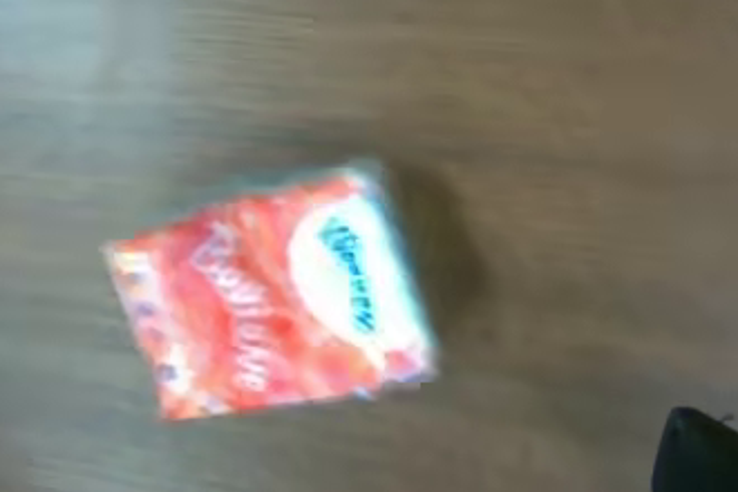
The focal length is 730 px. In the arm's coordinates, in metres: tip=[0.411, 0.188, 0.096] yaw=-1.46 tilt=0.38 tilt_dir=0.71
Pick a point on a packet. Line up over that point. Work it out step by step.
Packet: at (269, 294)
Where the gripper would land: (379, 287)
Offset right in the picture: about -0.027 m
Offset up in the picture: about -0.004 m
Picture right, in the arm's axes = (cos(yaw), sin(yaw)) = (cos(-1.46), sin(-1.46)) = (0.111, -0.994)
Picture up, in the arm's axes = (-sin(yaw), cos(yaw)) = (0.994, 0.111)
Move = offset right * picture right + offset up * picture up = -0.027 * (0.111, -0.994) + (-0.004) * (0.994, 0.111) = (-0.007, 0.026) m
New position = tip + move = (0.411, 0.188) + (-0.007, 0.026) = (0.404, 0.214) m
Distance to move = sqrt((-0.007)^2 + 0.026^2) = 0.027 m
Lined up to begin with (within 0.02 m)? 0.027 >= 0.02, so no
